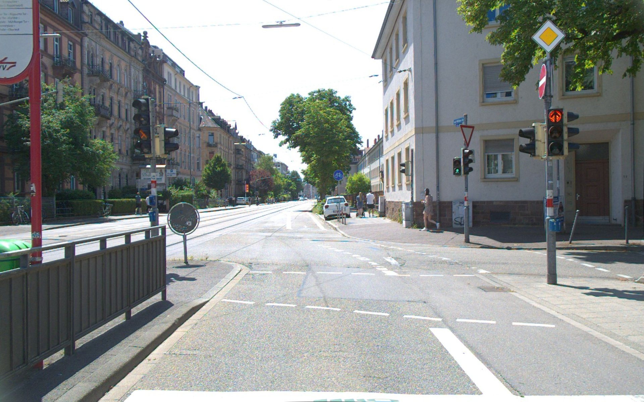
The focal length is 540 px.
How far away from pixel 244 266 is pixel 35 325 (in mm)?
7670

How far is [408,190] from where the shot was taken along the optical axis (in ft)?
83.7

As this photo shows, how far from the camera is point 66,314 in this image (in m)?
4.61

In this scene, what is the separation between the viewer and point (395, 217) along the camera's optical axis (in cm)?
2951

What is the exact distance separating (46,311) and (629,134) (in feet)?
68.8

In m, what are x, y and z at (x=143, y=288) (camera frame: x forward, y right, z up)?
(6.65, -2.26, -1.06)

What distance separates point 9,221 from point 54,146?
18.9 feet

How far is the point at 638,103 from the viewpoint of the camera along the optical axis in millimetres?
19937

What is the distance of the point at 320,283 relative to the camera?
9.70 metres

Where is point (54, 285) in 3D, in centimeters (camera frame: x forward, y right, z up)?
(446, -224, -69)

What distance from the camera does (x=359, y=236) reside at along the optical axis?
21969 mm

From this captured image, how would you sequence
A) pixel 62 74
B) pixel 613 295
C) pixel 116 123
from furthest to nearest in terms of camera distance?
1. pixel 116 123
2. pixel 62 74
3. pixel 613 295

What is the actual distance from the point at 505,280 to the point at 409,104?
50.0ft

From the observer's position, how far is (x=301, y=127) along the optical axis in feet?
199

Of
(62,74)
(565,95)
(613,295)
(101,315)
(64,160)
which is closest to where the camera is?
(101,315)

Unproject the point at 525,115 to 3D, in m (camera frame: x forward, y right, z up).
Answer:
(21.58, 7.89, 3.13)

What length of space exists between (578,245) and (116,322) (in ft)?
45.6

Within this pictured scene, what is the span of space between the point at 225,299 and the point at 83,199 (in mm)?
42444

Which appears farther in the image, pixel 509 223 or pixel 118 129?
pixel 118 129

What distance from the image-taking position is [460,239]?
62.2ft

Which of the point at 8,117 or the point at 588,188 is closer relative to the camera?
the point at 588,188

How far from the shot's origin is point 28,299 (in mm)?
4105
